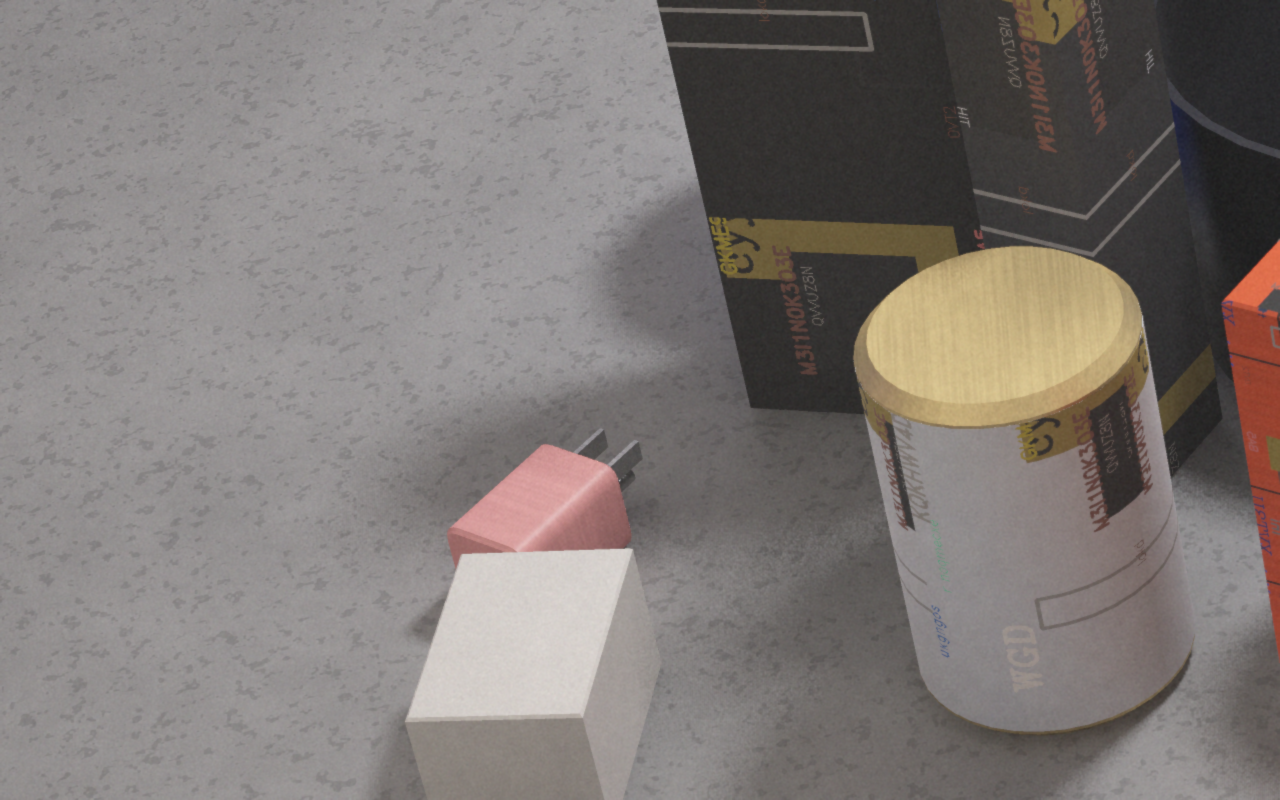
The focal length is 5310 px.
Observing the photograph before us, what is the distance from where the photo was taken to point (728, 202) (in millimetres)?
1479

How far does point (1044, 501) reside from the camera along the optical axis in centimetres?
133.5

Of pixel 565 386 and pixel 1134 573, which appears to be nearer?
pixel 1134 573

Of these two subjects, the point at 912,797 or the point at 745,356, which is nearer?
the point at 912,797

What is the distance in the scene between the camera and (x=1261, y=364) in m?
1.238

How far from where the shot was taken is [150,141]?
1703 mm

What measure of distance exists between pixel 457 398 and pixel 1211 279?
0.759 ft

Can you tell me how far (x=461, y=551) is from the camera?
1.462 meters

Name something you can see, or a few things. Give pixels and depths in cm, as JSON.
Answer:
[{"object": "box", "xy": [536, 678], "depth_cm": 137.9}]

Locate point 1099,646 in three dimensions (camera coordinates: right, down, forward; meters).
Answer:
(0.118, 0.063, 1.365)

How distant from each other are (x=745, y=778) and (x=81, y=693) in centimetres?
20.3

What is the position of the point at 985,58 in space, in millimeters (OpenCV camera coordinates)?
(90, -89, 1379)

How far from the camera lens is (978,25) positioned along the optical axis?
137.3cm

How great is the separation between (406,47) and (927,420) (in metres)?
0.435

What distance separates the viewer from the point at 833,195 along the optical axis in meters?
1.465

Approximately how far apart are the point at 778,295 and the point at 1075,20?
163mm

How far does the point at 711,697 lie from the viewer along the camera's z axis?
1.425 m

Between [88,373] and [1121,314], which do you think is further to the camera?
[88,373]
